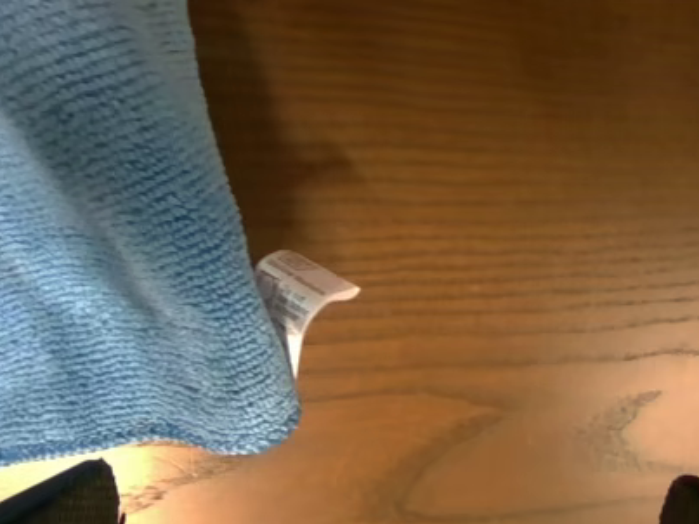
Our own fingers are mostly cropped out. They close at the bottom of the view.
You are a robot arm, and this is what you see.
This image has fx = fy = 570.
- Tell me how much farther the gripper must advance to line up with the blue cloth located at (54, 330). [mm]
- Close to 53 millimeters.
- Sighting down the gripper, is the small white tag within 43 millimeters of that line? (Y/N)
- Y.
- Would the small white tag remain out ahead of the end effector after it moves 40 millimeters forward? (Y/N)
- Y.
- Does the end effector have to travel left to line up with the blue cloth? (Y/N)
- Y.
